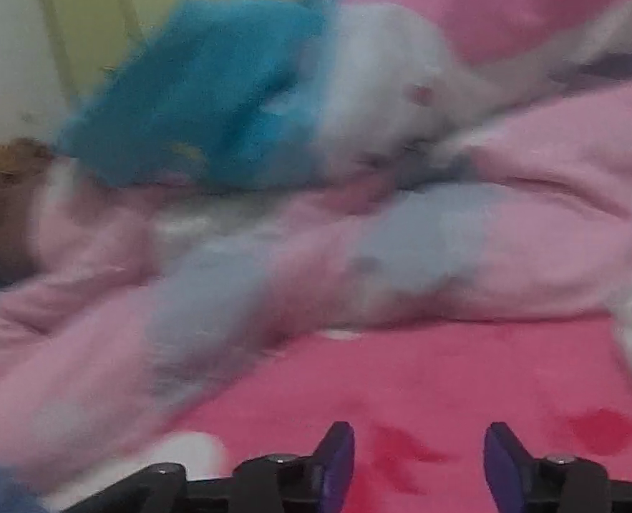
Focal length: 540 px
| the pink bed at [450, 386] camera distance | 411 millimeters |
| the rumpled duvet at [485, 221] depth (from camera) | 500 millimeters |
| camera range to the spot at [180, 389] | 500 millimeters |
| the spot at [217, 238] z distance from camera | 632 millimeters |
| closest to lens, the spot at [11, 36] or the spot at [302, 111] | The spot at [302, 111] |
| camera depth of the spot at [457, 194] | 545 millimeters |
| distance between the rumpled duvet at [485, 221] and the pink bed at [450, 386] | 175 millimeters |
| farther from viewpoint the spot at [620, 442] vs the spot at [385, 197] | The spot at [385, 197] |
